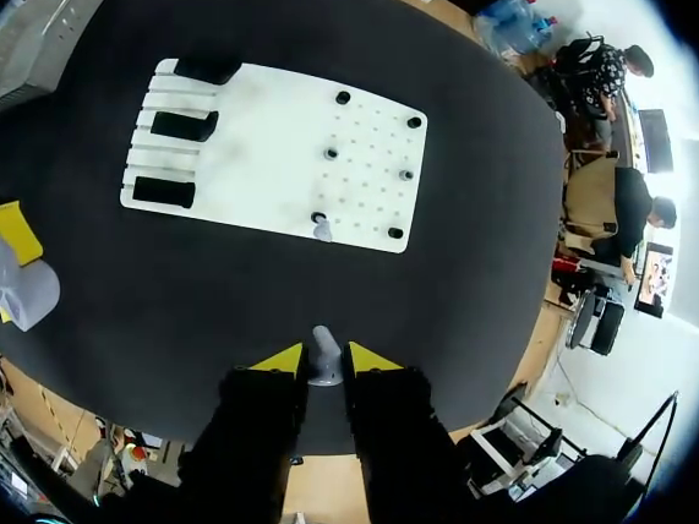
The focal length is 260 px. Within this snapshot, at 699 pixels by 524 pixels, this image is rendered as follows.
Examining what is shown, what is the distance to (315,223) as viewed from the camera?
9.32 inches

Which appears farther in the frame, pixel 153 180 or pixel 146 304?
pixel 146 304

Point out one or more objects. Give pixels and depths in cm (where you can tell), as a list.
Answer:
- board [265, 151]: 20.8 cm
- grey earbud [325, 353]

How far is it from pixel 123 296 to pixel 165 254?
0.255 ft

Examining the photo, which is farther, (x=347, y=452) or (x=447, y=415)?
(x=447, y=415)

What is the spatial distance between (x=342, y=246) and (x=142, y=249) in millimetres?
203

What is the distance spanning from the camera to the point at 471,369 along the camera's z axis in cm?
37.0

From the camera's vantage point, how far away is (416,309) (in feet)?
0.99

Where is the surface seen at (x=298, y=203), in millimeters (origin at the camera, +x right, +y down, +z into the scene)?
(-46, -53, 228)

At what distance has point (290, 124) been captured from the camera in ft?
0.68

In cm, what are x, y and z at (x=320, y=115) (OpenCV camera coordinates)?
(-2.6, -13.7, 21.4)

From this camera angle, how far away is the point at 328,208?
237 mm

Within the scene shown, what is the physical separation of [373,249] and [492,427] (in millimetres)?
2553

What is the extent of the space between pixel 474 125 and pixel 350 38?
0.19 m

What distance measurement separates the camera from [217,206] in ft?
0.68

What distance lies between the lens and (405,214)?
0.862 feet

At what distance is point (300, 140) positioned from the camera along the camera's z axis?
0.705 feet

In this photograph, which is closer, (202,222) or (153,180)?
(153,180)
